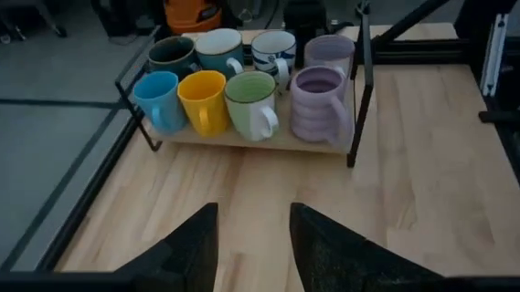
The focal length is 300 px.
Judging by the image, how wide do you think the ribbed purple mug at (319, 114) is? Tell me briefly.
In reality, the ribbed purple mug at (319, 114) is 0.087 metres wide.
Judging by the image, how wide do you think the green mug at (250, 88) is? Tell me briefly.
In reality, the green mug at (250, 88) is 0.076 metres wide.
What is the true length of the ribbed purple mug at (319, 114), not its size in pixels? Tell me briefly.
The maximum extent of the ribbed purple mug at (319, 114) is roughly 0.124 metres.
